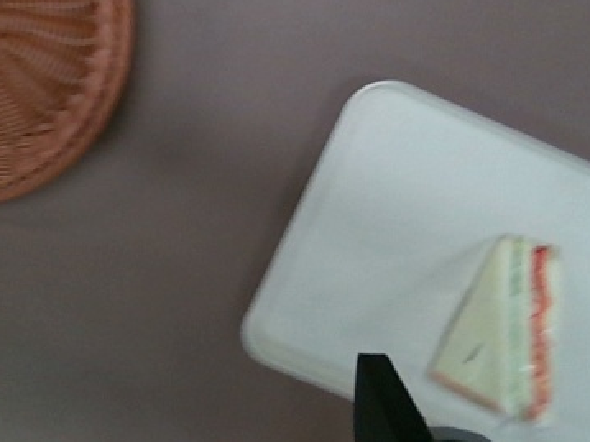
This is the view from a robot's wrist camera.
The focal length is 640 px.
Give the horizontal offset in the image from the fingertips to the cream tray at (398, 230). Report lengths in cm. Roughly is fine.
Just about 16 cm to the right.

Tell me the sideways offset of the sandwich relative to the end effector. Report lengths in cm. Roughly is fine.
Around 24 cm to the right.

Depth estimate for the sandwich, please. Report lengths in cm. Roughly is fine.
Somewhere near 52 cm.

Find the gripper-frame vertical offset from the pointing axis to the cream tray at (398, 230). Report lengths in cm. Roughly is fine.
The gripper should go 7 cm down.

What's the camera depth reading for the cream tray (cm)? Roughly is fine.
The camera is 53 cm from the cream tray.

